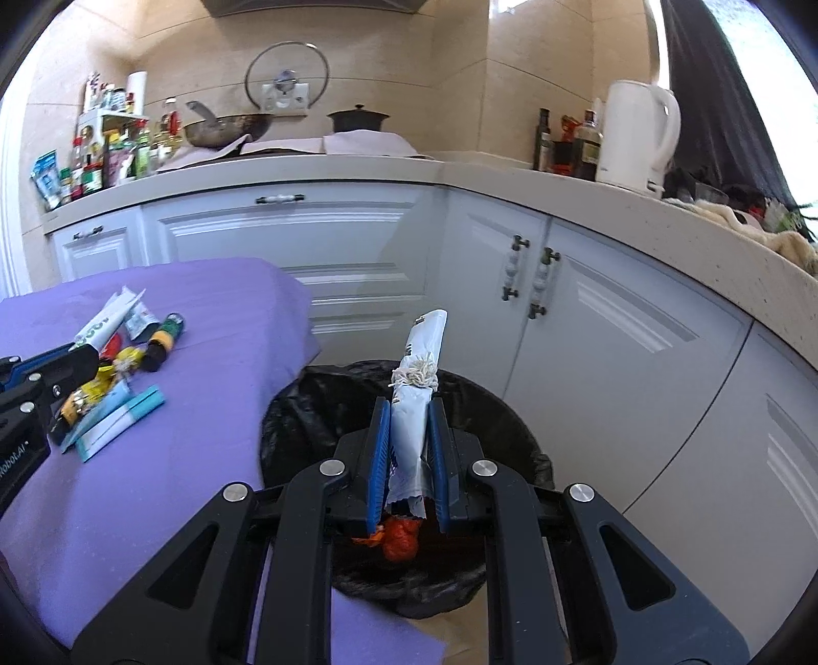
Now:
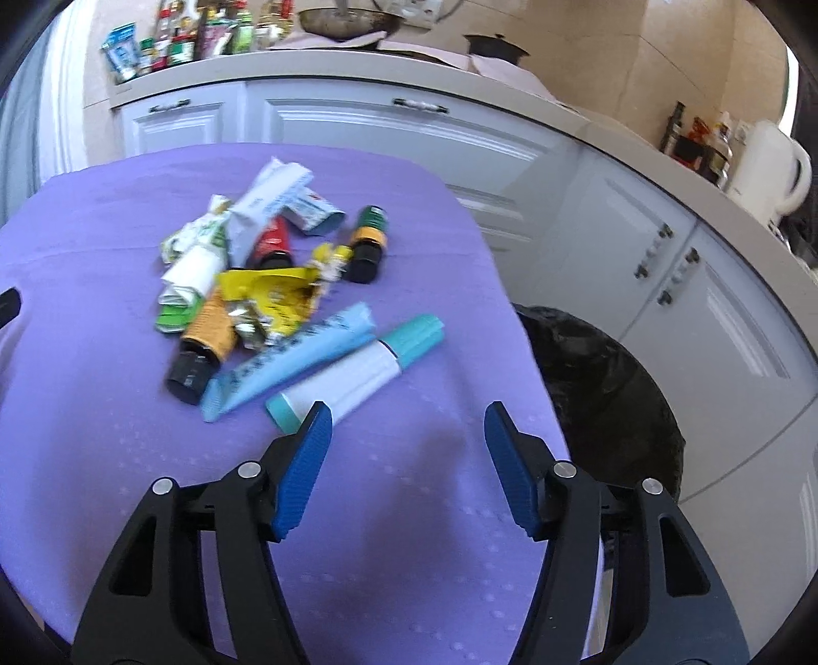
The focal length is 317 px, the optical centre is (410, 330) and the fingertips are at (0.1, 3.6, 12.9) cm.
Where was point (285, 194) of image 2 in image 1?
[117, 316]
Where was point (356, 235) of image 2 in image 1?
[151, 338]
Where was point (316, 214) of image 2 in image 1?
[141, 326]
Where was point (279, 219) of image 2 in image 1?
[114, 335]
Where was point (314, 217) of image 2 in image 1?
[139, 329]
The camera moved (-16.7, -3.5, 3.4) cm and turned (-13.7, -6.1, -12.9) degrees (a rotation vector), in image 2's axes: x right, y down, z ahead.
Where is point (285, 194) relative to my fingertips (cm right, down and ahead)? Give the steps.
Same point in image 1: (117, 316)
Lens distortion: too large to triangulate
Depth by eye ~ 18.6 cm
Right of the camera ~ -8.4 cm
Down from the camera ~ -9.1 cm
From the fingertips = (right, down, depth) - fingertips = (-8.4, -9.1, 18.6) - (0.1, 3.6, 12.9) = (-8.5, -12.7, 5.7) cm
If I closed now, would that point be between the fingertips? no
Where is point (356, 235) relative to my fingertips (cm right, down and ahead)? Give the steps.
Same point in image 1: (151, 338)
Lens distortion: too large to triangulate
Depth by eye ~ 19.7 cm
Right of the camera ~ -3.5 cm
Down from the camera ~ -6.2 cm
From the fingertips = (right, down, depth) - fingertips = (-3.5, -6.2, 19.7) - (0.1, 3.6, 12.9) = (-3.6, -9.8, 6.8) cm
If I closed now, would that point be between the fingertips? no
